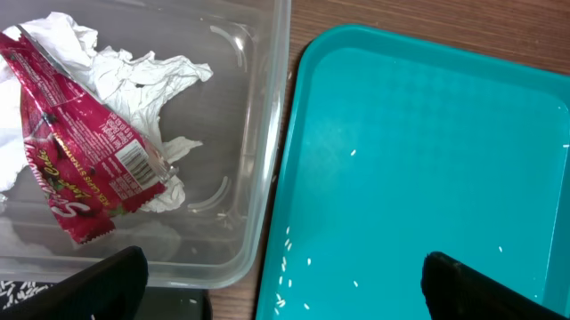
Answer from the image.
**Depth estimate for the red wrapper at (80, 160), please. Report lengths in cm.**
It's roughly 18.0 centimeters from the lens.

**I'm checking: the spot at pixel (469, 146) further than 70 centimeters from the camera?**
No.

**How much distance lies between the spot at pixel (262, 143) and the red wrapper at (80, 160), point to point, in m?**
Approximately 0.122 meters.

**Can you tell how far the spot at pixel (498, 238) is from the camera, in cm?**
Maybe 28.4 centimeters.

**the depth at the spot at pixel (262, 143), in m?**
About 0.146 meters from the camera.

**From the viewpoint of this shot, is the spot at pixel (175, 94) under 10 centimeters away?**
No.

